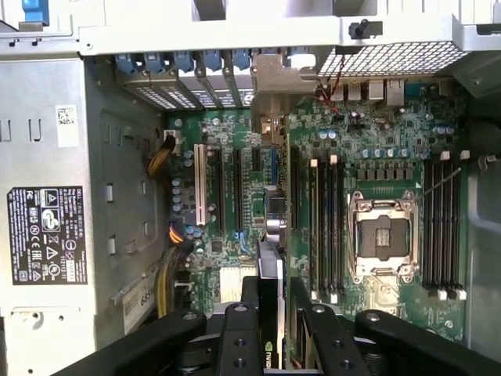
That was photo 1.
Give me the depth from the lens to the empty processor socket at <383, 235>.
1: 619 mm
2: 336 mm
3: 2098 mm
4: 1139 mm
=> 2
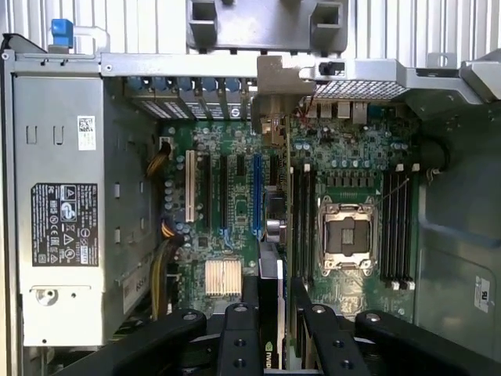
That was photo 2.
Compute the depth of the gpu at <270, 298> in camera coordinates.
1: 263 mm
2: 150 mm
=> 2
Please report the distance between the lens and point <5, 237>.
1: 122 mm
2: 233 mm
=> 2
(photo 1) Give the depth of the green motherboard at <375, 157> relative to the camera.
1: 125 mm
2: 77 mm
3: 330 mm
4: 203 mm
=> 3
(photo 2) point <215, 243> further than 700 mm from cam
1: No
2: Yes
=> 1
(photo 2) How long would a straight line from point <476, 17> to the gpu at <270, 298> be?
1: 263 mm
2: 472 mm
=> 2
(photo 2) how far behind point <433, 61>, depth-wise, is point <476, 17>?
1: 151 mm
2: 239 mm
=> 1
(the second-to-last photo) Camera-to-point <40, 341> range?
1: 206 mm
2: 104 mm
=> 1
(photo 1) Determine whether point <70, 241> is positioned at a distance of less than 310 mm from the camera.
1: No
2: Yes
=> 2
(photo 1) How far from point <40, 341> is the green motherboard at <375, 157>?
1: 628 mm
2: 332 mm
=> 2
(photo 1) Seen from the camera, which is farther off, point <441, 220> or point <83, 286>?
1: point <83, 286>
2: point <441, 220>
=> 2
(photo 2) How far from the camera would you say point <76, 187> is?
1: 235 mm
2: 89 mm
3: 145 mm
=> 1
